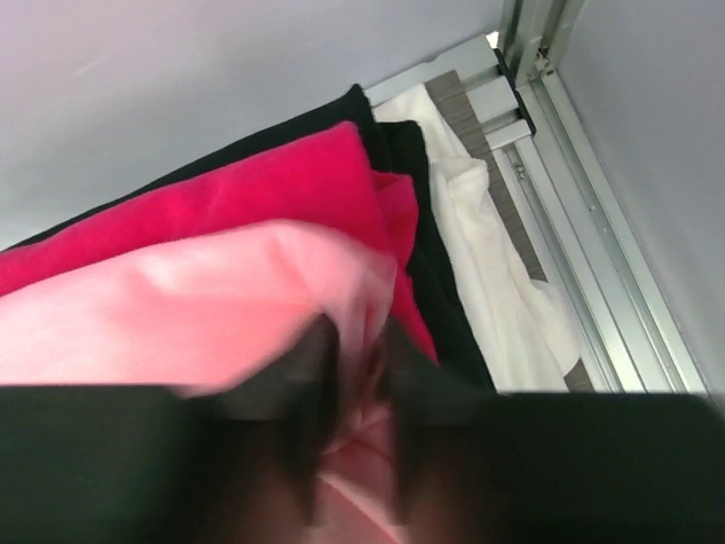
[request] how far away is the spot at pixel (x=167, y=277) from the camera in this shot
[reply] The scene depth at the spot at pixel (x=167, y=277) is 140 millimeters.
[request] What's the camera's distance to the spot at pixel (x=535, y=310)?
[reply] The photo places the spot at pixel (x=535, y=310) at a depth of 205 millimeters.
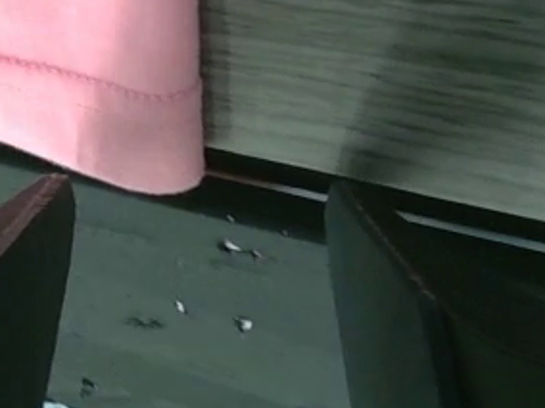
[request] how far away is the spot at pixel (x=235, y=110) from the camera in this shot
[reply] The scene depth at the spot at pixel (x=235, y=110) is 149 millimeters.
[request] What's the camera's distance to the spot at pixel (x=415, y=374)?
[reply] The photo places the spot at pixel (x=415, y=374) at a depth of 94 millimeters.
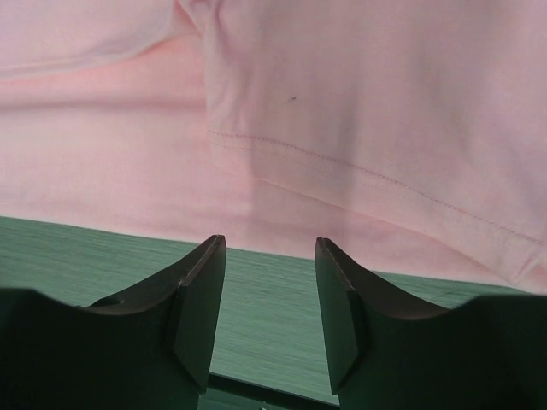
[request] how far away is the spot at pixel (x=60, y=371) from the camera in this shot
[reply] The scene depth at the spot at pixel (x=60, y=371) is 42 millimeters.
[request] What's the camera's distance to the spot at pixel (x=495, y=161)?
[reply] The photo places the spot at pixel (x=495, y=161) at a depth of 158 millimeters.
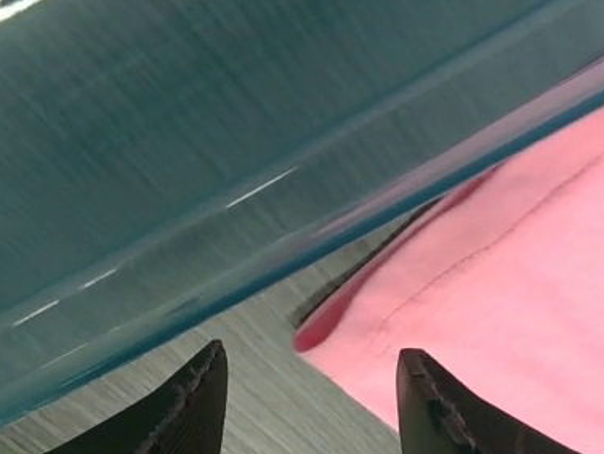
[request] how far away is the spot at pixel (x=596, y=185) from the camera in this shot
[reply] The scene depth at the spot at pixel (x=596, y=185) is 169 millimeters.
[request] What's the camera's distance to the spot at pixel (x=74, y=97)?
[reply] The photo places the spot at pixel (x=74, y=97) at a depth of 154 millimeters.
